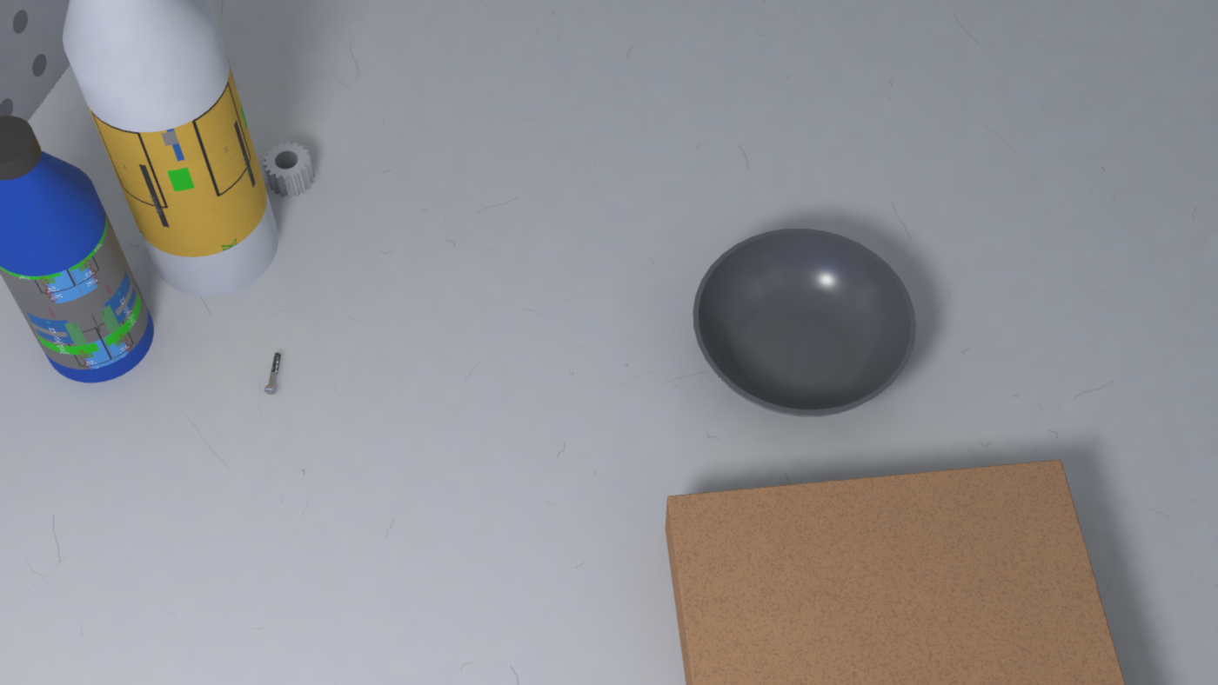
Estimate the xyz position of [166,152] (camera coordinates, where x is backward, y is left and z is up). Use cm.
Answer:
(-84.4, 23.0, 9.9)

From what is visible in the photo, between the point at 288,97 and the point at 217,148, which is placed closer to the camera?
the point at 217,148

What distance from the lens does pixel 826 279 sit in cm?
94.7

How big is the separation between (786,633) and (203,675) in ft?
0.976

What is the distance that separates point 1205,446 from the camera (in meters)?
0.902

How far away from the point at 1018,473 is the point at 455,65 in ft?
1.471

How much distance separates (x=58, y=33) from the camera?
136.0cm

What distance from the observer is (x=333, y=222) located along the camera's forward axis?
38.78 inches

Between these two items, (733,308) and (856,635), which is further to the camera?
(733,308)

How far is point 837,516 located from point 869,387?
0.098m

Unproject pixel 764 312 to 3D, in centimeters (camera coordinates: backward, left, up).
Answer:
(-94.5, -9.0, 1.7)

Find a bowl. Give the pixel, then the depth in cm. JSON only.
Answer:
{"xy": [804, 322], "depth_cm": 94.1}

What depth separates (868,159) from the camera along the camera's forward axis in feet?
3.316

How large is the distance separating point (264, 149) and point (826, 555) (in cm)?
44.2

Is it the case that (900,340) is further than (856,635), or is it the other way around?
(900,340)

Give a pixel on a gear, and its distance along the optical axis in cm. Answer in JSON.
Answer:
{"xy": [289, 169], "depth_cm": 98.2}

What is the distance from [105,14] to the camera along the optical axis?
2.554ft

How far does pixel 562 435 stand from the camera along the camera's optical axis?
90.6 cm

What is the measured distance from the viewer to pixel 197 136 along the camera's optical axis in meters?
0.844
